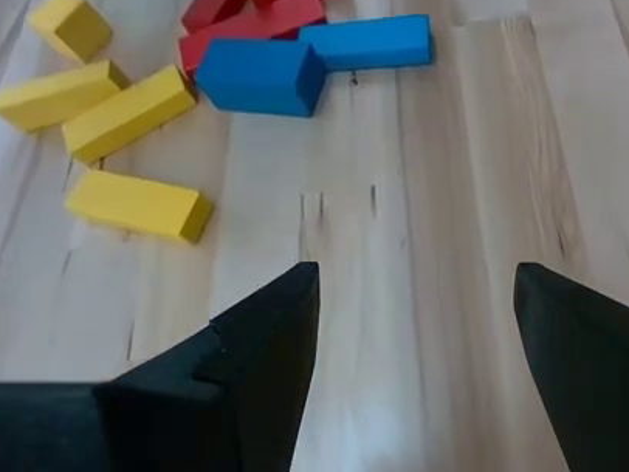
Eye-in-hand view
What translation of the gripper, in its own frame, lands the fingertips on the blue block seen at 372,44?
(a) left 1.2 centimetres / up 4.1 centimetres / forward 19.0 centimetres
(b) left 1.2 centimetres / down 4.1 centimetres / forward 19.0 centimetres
a
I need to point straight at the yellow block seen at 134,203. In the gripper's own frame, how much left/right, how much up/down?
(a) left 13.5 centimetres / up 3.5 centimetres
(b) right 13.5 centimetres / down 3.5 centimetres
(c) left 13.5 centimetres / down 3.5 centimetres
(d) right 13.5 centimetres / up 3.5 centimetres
c
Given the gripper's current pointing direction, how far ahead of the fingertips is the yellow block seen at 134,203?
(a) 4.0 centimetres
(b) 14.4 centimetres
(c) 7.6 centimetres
b
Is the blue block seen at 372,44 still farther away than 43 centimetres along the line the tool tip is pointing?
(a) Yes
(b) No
b
